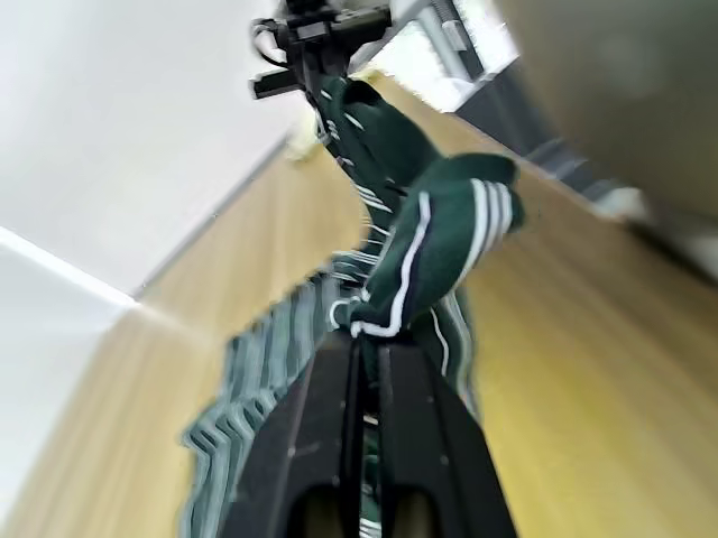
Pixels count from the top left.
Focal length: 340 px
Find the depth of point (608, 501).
13.3 centimetres.
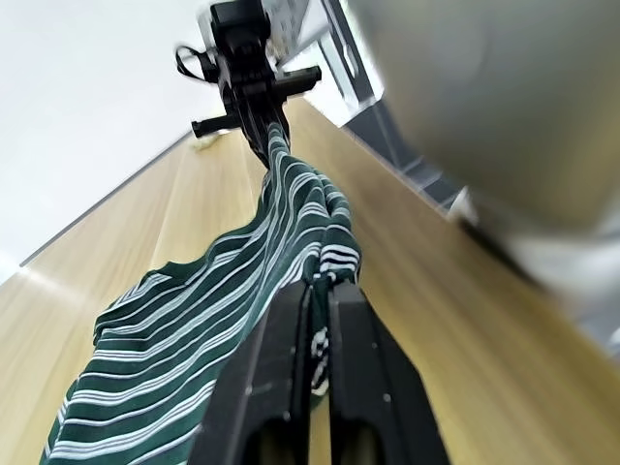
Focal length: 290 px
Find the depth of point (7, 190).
71.3 centimetres.
